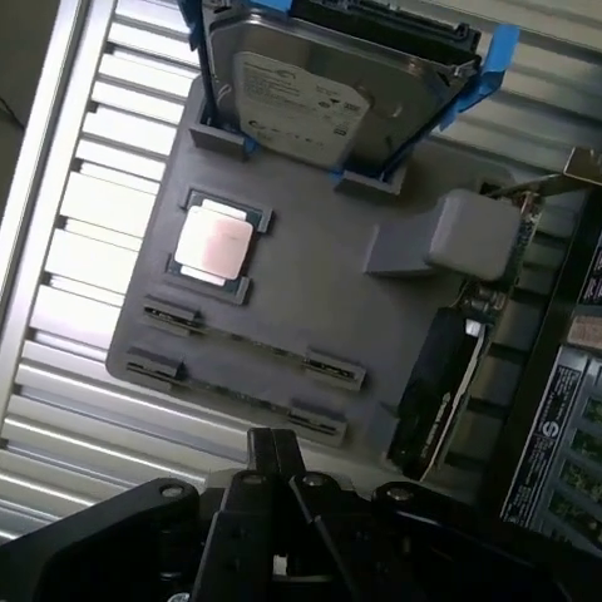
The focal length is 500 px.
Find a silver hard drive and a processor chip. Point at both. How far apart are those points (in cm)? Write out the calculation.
Silver hard drive: at (311, 94), depth ≈ 21.4 cm
Processor chip: at (212, 241), depth ≈ 30.7 cm
Gap in the image plane ≈ 7.0 cm
Depth gap = 30.7 − 21.4 = 9.3 cm
Straight-line distance = √(gap in the image plane² + depth gap²) = √(7.0² + 9.3²) = 11.6 cm
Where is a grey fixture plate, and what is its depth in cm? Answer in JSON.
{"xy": [331, 289], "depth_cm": 31.9}
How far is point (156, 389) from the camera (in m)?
0.329
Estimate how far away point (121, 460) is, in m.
0.339
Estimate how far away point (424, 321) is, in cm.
31.8
